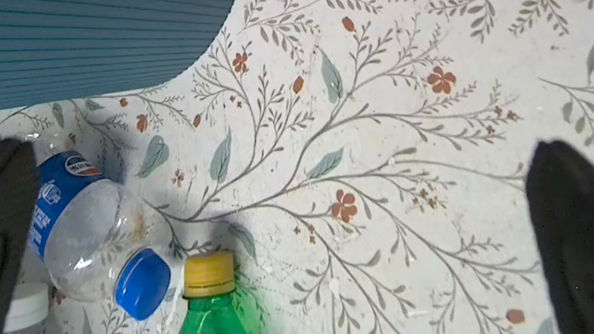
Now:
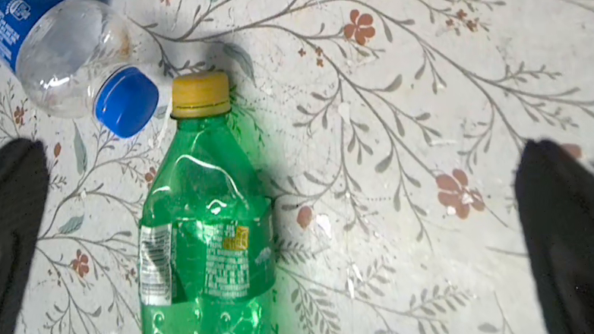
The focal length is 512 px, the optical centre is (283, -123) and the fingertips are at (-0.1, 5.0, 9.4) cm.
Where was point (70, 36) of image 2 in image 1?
[92, 218]
